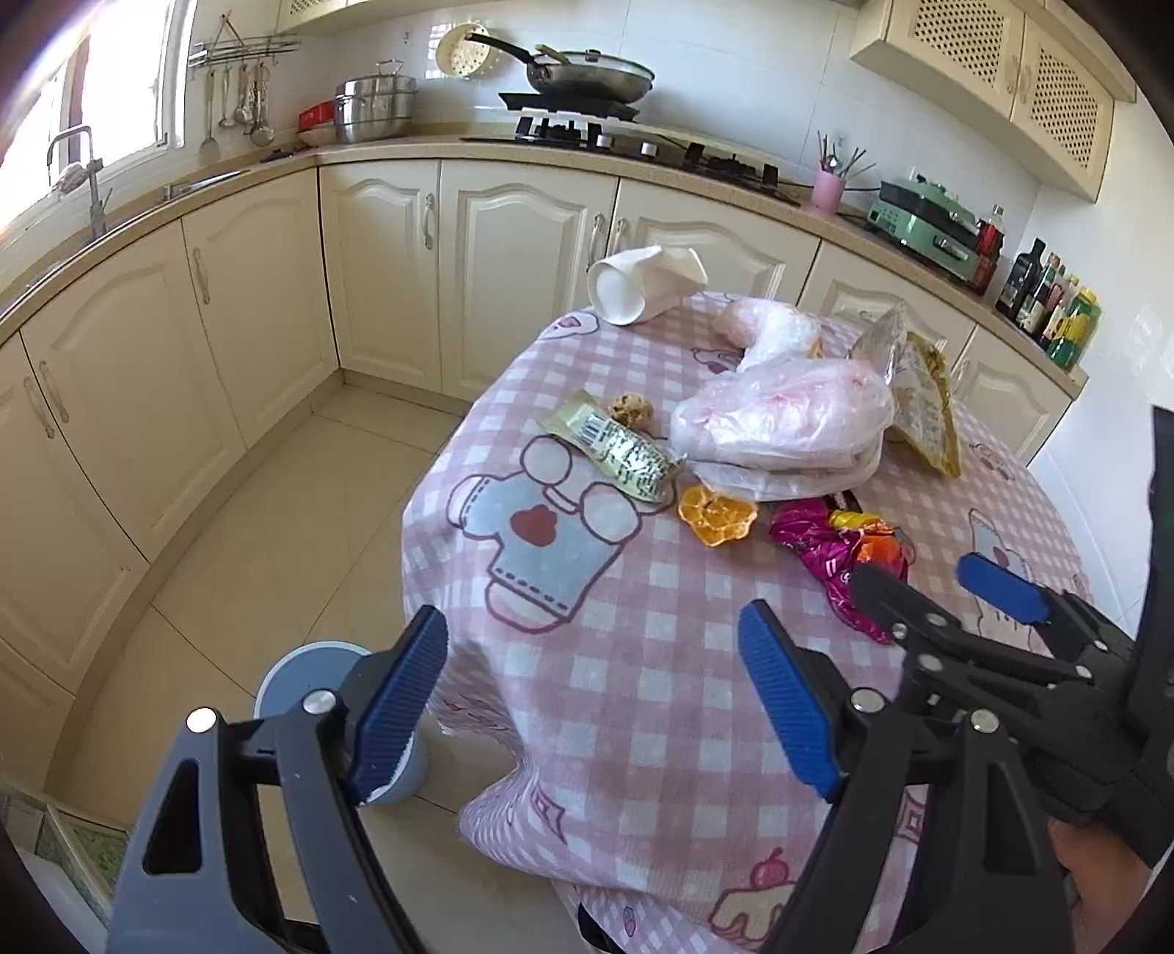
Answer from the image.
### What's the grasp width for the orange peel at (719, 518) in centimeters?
3.5 cm

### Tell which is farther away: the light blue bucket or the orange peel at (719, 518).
the light blue bucket

